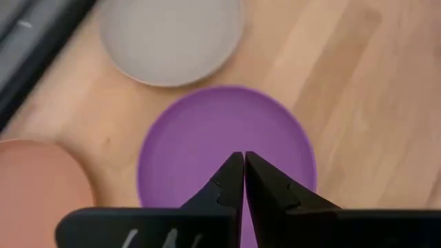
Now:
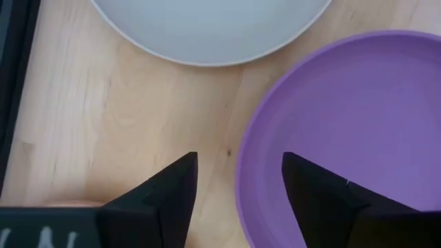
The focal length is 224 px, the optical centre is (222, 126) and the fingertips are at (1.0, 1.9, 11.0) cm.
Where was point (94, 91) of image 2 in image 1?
[83, 86]
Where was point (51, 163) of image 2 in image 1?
[43, 120]
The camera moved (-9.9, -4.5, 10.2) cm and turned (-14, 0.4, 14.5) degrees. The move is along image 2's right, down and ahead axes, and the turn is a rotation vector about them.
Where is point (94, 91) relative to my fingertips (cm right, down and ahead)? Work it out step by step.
In image 1: (83, 86)
Lens distortion: small
Without the rotation = (83, 86) rotated by (14, -0.4, -14.5) degrees = (60, 66)
Shift in x = 60 - 94 = -34 px
Pixels from centre = 60 - 222 = -162 px
Depth = (focal length × move right - pixels from centre × move ahead) / shift = (224 × (-9.9) - (-162) × 10.2) / (-34) = (-2217.6 - (-1652.4)) / (-34) = -565.2 / (-34) = 16.6 cm
Right of the camera = (x - centre x) × depth / focal length = (94 - 222) × 16.6 / 224 = -9.5 cm
Down from the camera = (y - centre y) × depth / focal length = (91 - 126) × 16.6 / 224 = -2.6 cm
From the fingertips = (right, down, depth) - fingertips = (-9.5, -2.6, 16.6) - (1.0, 1.9, 11.0) = (-10.5, -4.5, 5.6) cm
If I closed now, would that point be between the fingertips? no
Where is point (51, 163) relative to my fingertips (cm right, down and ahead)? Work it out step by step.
In image 1: (43, 120)
Lens distortion: small
Without the rotation = (43, 120) rotated by (14, -0.4, -14.5) degrees = (36, 111)
Shift in y = 111 - 163 = -52 px
Pixels from centre = 111 - 126 = -15 px
Depth = (focal length × move down - pixels from centre × move ahead) / shift = (224 × (-4.5) - (-15) × 10.2) / (-52) = (-1008 - (-153)) / (-52) = -855 / (-52) = 16.4 cm
Right of the camera ≈ -12.7 cm
Down from the camera ≈ 2.8 cm
From the fingertips = (right, down, depth) - fingertips = (-12.7, 2.8, 16.4) - (1.0, 1.9, 11.0) = (-13.7, 0.9, 5.4) cm
If I closed now, would that point be between the fingertips? no
